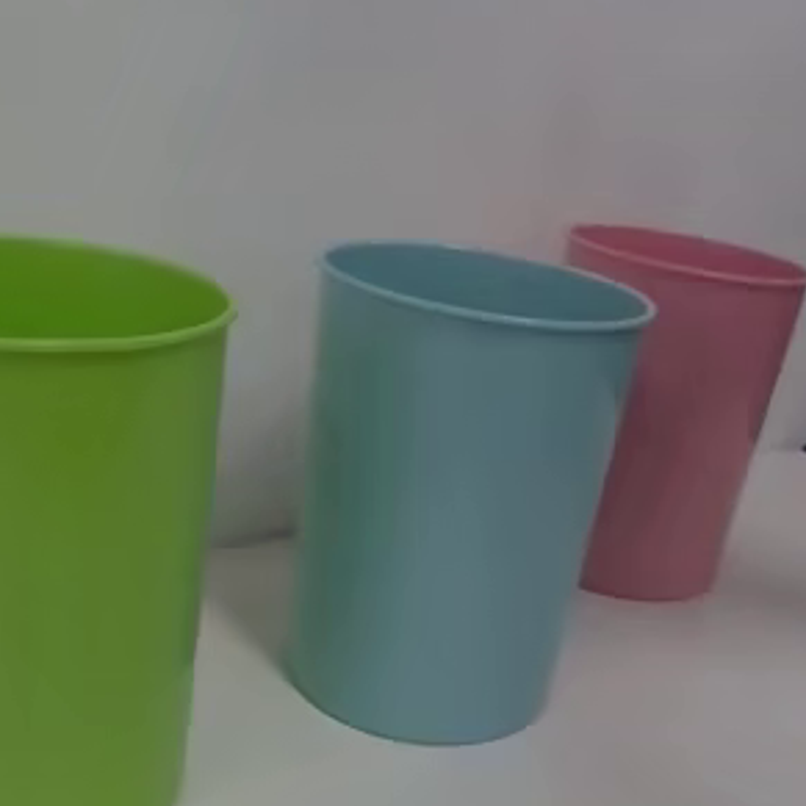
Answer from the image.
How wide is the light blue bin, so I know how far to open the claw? 13.2cm
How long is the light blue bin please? 25.7cm
